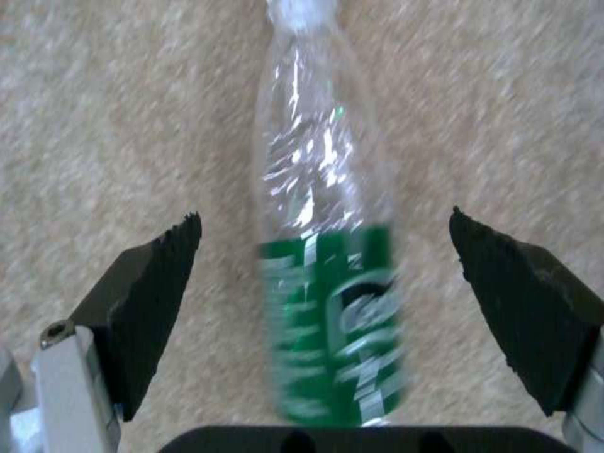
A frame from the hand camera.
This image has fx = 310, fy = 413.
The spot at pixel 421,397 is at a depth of 19.1 centimetres.
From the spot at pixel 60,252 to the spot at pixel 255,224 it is 10.0 centimetres.
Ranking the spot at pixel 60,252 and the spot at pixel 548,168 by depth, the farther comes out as the spot at pixel 548,168.
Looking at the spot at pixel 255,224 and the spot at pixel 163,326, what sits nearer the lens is the spot at pixel 163,326.
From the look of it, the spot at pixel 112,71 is 15.6 centimetres from the camera.
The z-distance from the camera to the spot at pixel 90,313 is 7.2 centimetres.
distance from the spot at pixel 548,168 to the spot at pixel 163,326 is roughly 22.6 centimetres
